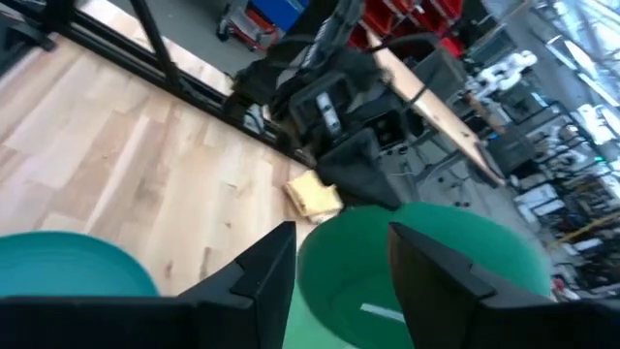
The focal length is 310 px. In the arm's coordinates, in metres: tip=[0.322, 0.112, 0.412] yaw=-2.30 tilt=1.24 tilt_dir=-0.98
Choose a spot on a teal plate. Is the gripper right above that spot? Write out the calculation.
Teal plate: at (56, 263)
Going straight down, the gripper lands: below the picture
Gap right in the picture ≈ -0.111 m
Gap up in the picture ≈ 0.135 m
Picture right, in the arm's axes = (cos(yaw), sin(yaw)) = (cos(-2.30), sin(-2.30)) = (-0.666, -0.746)
Picture up, in the arm's axes = (-sin(yaw), cos(yaw)) = (0.746, -0.666)
Move = gap right × picture right + gap up × picture up = -0.111 × (-0.666, -0.746) + 0.135 × (0.746, -0.666) = (0.175, -0.007) m
Goal = tip + move = (0.322, 0.112) + (0.175, -0.007) = (0.497, 0.105) m
Length of the move = √(0.175² + (-0.007)²) = 0.175 m
Lined up (within 0.02 m)? 0.175 ≥ 0.02, so no
